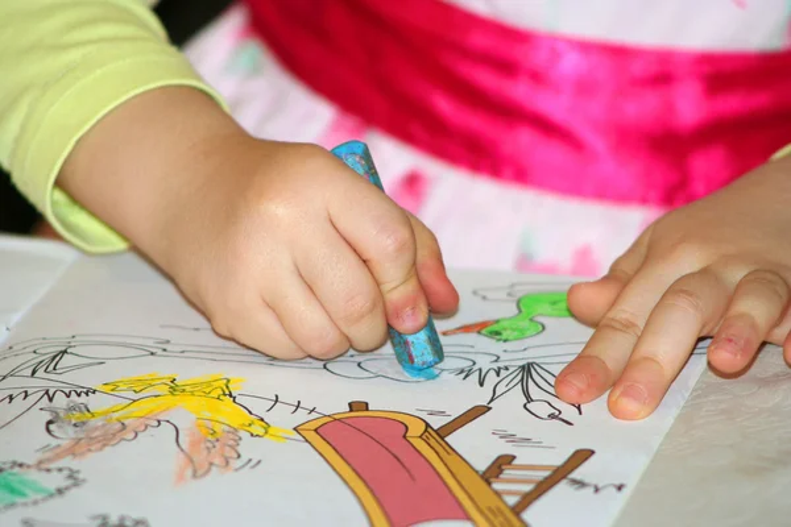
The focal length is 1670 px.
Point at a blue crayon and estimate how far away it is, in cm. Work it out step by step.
Pixel: (427, 336)
Endpoints: (351, 141), (427, 376)
Size in the image = √((427 − 351)² + (376 − 141)²) = 247 px
True size ≈ 6.0 cm
Distance = focal length × true size ÷ size in the image = 1670 × 6.0 ÷ 247 = 40.6 cm
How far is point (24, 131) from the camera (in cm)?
46.9
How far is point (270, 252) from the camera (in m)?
0.408
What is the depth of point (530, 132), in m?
0.491
